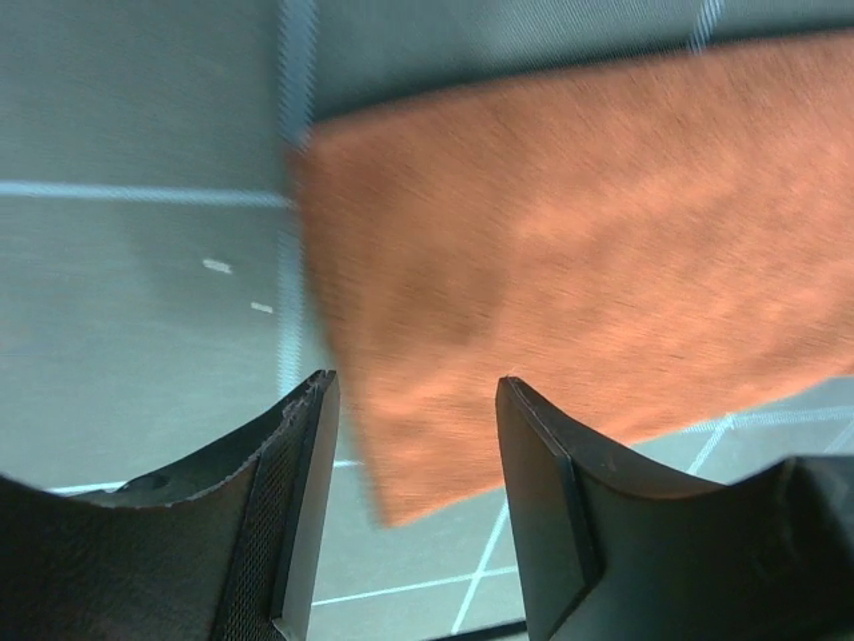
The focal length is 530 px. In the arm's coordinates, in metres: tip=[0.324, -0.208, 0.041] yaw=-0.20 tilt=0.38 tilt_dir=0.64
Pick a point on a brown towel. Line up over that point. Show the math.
Brown towel: pixel (618, 234)
Going straight down, the gripper lands at: (400, 345)
Gap right in the image ≈ 0.066 m
Gap up in the image ≈ 0.034 m
Image right, in the arm's axes = (cos(yaw), sin(yaw)) = (cos(-0.20), sin(-0.20)) = (0.980, -0.199)
Image up, in the arm's axes = (-sin(yaw), cos(yaw)) = (0.199, 0.980)
Move = gap right × image right + gap up × image up = 0.066 × (0.980, -0.199) + 0.034 × (0.199, 0.980) = (0.071, 0.020) m
New position = tip + move = (0.324, -0.208) + (0.071, 0.020) = (0.395, -0.188) m
Length of the move = √(0.071² + 0.020²) = 0.074 m
Lined up already (within 0.02 m)? 0.074 ≥ 0.02, so no
